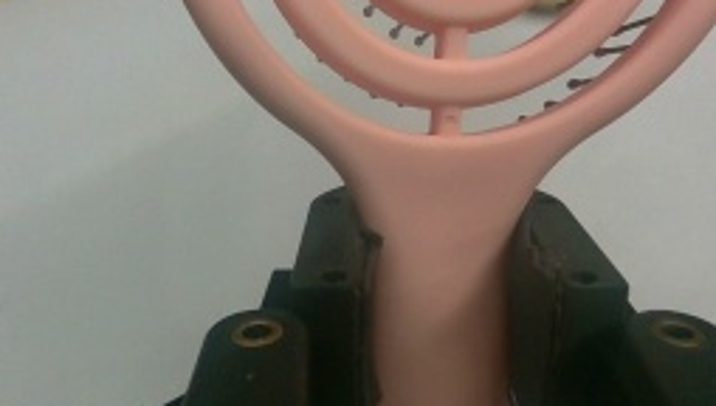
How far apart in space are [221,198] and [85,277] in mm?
59

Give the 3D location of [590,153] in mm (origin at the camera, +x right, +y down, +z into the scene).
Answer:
(99, -21, 258)

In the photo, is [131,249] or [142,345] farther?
[131,249]

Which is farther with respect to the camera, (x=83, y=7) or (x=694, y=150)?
(x=83, y=7)

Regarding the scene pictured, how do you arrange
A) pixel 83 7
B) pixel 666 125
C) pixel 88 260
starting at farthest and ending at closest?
pixel 83 7 → pixel 666 125 → pixel 88 260

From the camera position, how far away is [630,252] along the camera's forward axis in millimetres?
229

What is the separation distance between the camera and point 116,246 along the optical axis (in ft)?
0.796

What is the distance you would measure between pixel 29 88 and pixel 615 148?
0.273m

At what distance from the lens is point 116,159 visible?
10.62 inches

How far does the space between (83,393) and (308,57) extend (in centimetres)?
18.0

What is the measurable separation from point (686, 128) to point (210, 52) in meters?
0.226

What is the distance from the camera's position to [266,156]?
0.266 metres

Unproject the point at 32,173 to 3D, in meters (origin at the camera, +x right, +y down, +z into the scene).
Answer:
(-0.140, -0.013, 0.267)

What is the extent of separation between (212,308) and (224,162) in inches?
2.74

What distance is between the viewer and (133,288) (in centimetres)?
23.1

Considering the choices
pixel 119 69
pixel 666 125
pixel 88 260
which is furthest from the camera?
pixel 119 69

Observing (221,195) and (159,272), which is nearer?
(159,272)

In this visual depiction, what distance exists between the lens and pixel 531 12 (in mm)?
315

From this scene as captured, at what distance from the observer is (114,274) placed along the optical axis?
0.771 feet

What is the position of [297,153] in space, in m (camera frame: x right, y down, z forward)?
(-0.026, -0.021, 0.266)

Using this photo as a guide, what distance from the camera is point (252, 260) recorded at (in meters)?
0.236

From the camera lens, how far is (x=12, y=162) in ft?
0.893

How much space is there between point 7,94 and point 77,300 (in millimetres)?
128
